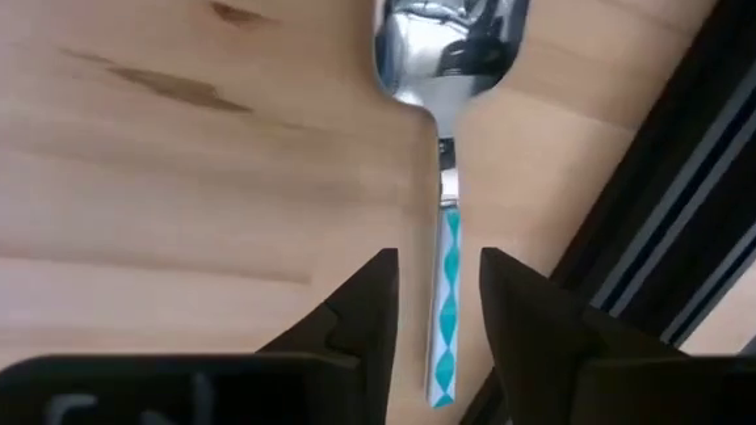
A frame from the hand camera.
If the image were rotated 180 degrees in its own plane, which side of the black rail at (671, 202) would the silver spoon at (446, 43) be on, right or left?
Right.
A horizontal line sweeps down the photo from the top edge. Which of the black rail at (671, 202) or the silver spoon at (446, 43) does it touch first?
The silver spoon.
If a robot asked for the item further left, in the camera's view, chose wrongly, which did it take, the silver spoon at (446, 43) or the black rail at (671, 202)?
The black rail.
